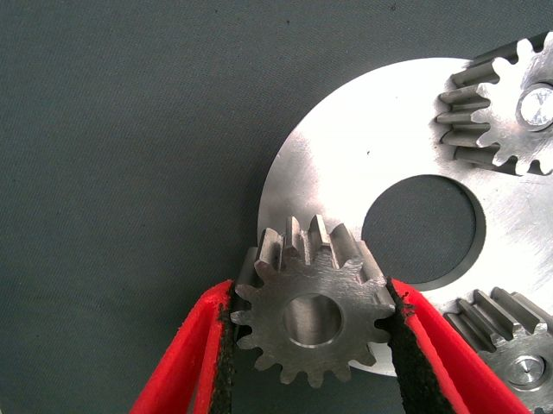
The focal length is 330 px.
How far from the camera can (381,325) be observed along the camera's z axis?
0.086m

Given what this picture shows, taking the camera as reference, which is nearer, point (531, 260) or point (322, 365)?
point (322, 365)

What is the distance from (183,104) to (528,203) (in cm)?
14.2

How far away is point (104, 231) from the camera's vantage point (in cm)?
15.0

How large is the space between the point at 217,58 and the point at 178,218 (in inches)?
2.70

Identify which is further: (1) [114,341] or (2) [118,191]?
(1) [114,341]

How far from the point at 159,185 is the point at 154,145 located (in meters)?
0.017

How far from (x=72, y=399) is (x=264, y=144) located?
17.2cm

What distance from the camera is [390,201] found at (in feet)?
0.452

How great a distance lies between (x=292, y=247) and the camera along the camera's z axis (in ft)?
0.263

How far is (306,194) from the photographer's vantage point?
13.4 centimetres

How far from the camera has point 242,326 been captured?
8.7 centimetres

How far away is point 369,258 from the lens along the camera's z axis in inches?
3.57

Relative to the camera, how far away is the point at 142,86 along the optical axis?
5.28 inches

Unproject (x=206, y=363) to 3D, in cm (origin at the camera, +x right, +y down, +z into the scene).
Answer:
(-1.5, 3.0, 6.7)

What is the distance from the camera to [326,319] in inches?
3.52

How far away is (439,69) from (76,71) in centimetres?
14.1

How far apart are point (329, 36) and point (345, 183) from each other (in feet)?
0.184

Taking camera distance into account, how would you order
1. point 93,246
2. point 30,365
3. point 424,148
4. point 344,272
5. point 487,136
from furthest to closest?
point 30,365 > point 93,246 > point 424,148 > point 487,136 > point 344,272

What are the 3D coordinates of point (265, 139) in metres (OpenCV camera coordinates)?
(-0.006, -0.030, 0.136)

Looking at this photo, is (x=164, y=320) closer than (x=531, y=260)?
No

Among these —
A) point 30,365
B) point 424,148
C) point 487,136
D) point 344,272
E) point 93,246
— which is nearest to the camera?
point 344,272

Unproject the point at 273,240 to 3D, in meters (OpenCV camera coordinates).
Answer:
(-0.002, 0.008, 0.095)
